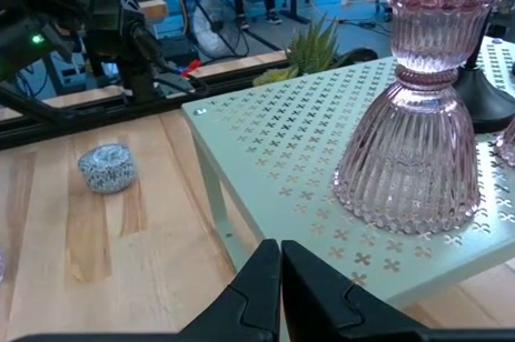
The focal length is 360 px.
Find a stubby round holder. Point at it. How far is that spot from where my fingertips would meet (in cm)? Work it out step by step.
Where the fingertips would meet: at (287, 259), depth ≈ 10.9 cm
Stubby round holder: at (106, 164), depth ≈ 41.5 cm
Forward = object depth - fingertip depth = 41.5 - 10.9 = 30.6 cm
Right of the fingertips ≈ -17.9 cm
Down from the fingertips ≈ -5.7 cm
Distance = sqrt(forward^2 + right^2 + down^2) = sqrt(30.6^2 + (-17.9)^2 + (-5.7)^2) = 35.9 cm
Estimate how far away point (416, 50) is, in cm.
14.1
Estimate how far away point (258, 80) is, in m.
0.50
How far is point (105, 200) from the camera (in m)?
0.43
